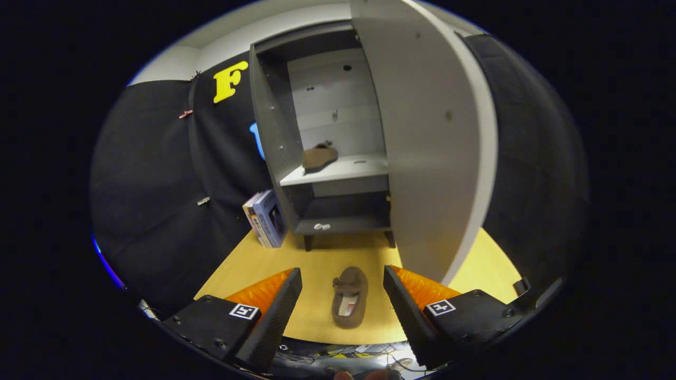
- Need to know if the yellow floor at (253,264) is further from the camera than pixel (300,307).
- yes
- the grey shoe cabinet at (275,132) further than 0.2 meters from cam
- yes
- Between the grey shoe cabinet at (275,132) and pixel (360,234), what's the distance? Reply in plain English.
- About 0.551 meters.
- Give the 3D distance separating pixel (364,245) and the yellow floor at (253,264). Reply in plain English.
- About 0.461 meters, straight-line.
